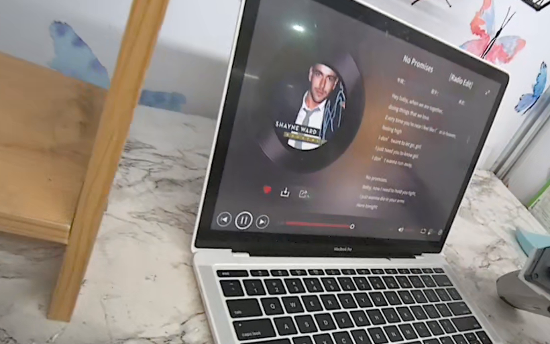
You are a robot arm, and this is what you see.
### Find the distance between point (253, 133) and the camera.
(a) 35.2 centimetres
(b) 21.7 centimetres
(a) 35.2 centimetres

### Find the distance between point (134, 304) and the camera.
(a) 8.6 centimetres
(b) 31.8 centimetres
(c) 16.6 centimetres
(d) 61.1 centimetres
(b) 31.8 centimetres

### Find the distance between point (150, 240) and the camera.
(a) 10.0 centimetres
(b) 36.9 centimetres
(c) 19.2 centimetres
(b) 36.9 centimetres

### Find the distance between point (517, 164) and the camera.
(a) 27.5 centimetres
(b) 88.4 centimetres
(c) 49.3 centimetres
(b) 88.4 centimetres

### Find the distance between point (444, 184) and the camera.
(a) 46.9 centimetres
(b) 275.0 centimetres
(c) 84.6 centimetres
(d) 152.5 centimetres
(a) 46.9 centimetres

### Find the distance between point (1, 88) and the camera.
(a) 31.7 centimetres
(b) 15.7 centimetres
(a) 31.7 centimetres

